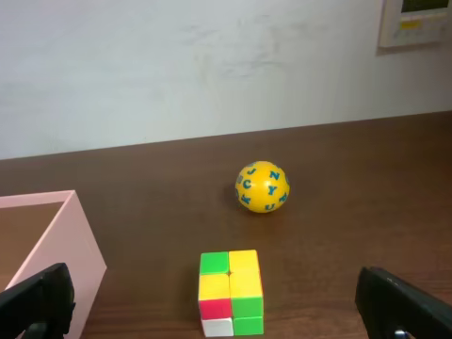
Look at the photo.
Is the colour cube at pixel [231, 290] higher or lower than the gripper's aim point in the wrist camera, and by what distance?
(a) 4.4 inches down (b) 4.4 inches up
a
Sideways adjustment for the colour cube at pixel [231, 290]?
0.4 inches to the right.
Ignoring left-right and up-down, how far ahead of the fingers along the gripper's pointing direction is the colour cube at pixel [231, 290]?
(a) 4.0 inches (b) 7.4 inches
a
